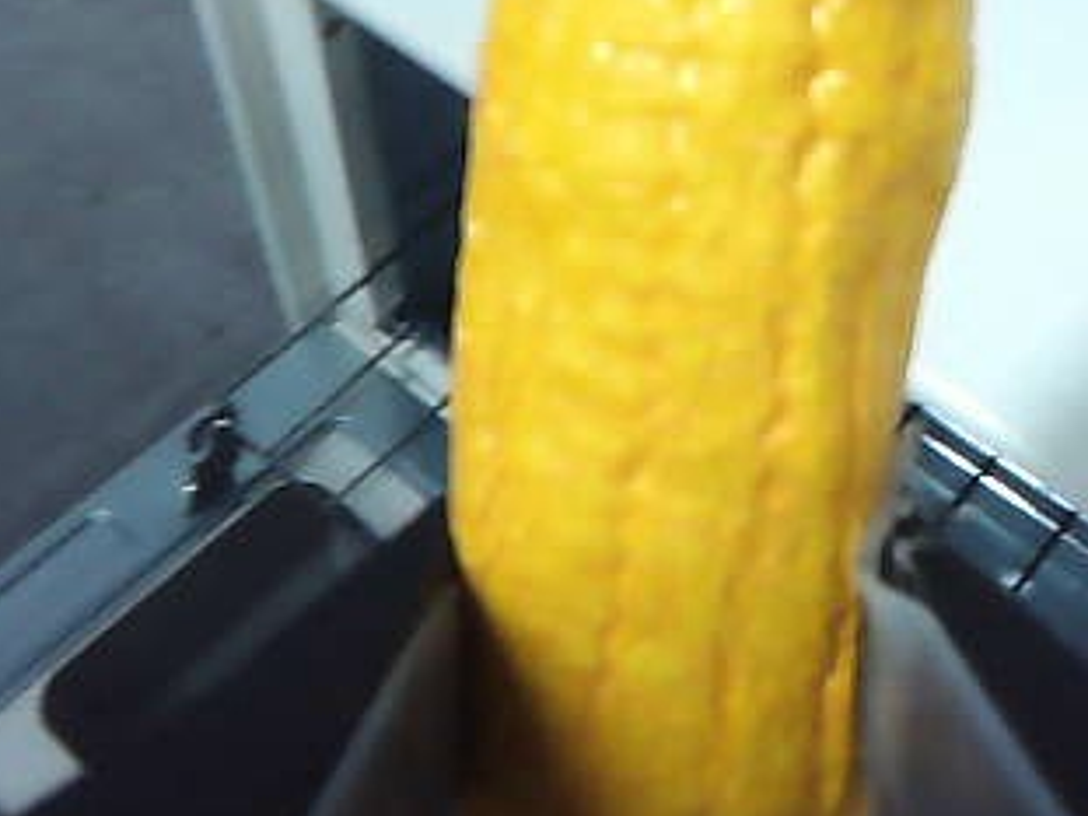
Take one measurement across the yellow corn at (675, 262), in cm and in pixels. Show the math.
True size ≈ 3.2 cm
Edges: (461, 236), (920, 292)
Size in the image = √((920 − 461)² + (292 − 236)²) = 462 px
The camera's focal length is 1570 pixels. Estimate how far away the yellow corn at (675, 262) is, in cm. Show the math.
Depth = focal length × true size ÷ size in the image = 1570 × 3.2 ÷ 462 = 10.9 cm
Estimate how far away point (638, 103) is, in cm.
9.9
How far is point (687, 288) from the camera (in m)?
0.10
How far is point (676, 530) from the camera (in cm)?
10.6
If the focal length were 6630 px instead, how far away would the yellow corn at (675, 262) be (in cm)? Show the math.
Depth = focal length × true size ÷ size in the image = 6630 × 3.2 ÷ 462 = 45.9 cm
